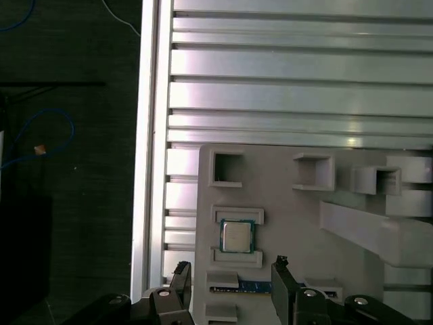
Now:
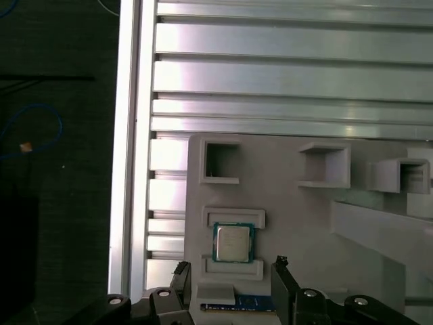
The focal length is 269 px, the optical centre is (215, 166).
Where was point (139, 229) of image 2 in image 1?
[157, 225]
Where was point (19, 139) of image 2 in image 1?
[34, 142]
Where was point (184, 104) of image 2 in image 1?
[196, 119]
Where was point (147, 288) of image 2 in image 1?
[164, 274]
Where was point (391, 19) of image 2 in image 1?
[372, 45]
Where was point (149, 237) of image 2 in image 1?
[166, 232]
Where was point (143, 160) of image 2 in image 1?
[161, 166]
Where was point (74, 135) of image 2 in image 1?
[85, 138]
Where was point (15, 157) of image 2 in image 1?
[30, 159]
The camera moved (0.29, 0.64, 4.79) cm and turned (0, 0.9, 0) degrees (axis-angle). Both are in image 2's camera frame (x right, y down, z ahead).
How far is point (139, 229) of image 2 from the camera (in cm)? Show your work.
Match in image 1: (157, 225)
Lens distortion: small
Corrected for the turn = (157, 225) rotated by (0, -0.9, 0) degrees = (153, 225)
Parallax in x = 153 - 139 = 14 px
Pixels from centre = 153 - 215 = -62 px
Depth = (focal length * move right - pixels from centre * move ahead) / parallax = (269 * 0.29 - (-62) * 4.79) / 14 = (78.01 - (-296.98)) / 14 = 374.99 / 14 = 26.8 cm
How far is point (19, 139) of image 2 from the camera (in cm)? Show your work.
Match in image 1: (34, 142)
Lens distortion: small
Corrected for the turn = (34, 142) rotated by (0, -0.9, 0) degrees = (28, 142)
Parallax in x = 28 - 19 = 9 px, too small to triangulate
Depth by eye: about 113.5 cm
